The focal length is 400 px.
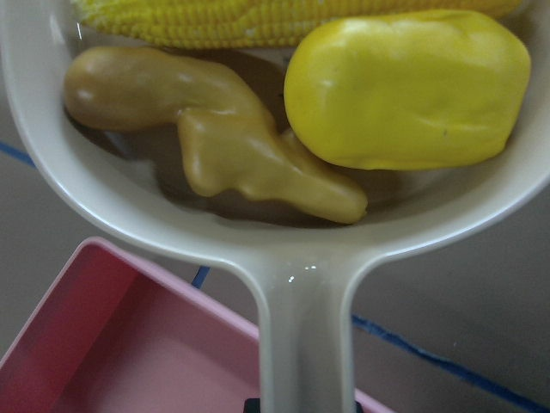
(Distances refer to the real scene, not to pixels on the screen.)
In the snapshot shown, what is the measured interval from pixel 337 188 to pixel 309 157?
17mm

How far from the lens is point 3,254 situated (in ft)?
1.364

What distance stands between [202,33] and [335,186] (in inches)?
3.22

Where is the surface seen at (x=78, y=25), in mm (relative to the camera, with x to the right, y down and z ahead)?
(-88, -82, 178)

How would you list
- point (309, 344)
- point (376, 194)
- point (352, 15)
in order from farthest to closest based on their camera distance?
point (376, 194) > point (352, 15) > point (309, 344)

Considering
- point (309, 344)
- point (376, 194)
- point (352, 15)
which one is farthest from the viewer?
point (376, 194)

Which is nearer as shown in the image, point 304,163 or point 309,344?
point 309,344

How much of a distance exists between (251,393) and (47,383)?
180 millimetres

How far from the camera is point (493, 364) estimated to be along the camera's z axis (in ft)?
1.151

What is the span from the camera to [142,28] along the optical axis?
0.531 ft

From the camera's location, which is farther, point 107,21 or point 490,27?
point 107,21

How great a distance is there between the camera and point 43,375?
0.341m

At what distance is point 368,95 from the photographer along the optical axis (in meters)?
0.138

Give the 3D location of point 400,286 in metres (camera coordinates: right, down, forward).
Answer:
(0.116, 0.073, 0.372)

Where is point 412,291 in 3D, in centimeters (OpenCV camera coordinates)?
(12.7, 7.6, 37.0)

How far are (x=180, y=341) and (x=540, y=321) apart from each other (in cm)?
32.7

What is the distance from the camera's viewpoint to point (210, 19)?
0.158 meters

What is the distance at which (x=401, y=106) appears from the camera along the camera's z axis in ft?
0.458

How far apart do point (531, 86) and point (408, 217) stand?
2.82 inches

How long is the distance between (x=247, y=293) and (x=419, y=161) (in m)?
0.265

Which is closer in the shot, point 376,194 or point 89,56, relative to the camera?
point 89,56

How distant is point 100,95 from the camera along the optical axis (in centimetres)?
15.6

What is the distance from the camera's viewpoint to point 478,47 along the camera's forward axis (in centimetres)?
13.4
